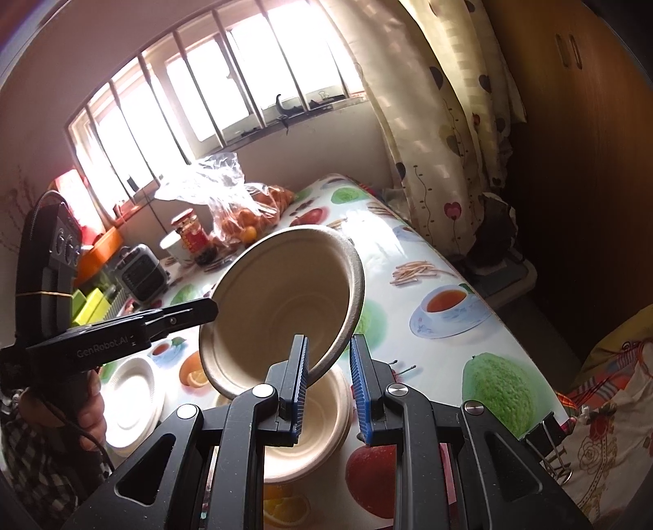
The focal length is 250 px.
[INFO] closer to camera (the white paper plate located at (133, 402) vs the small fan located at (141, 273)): white paper plate
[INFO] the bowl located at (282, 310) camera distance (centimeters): 20.0
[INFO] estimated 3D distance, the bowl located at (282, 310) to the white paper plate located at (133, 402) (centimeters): 33.5
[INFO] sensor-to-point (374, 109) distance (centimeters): 46.3
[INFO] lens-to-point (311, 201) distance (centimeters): 60.9
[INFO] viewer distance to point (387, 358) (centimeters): 23.5
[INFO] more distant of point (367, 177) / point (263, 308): point (367, 177)
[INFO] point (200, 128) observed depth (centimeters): 66.5
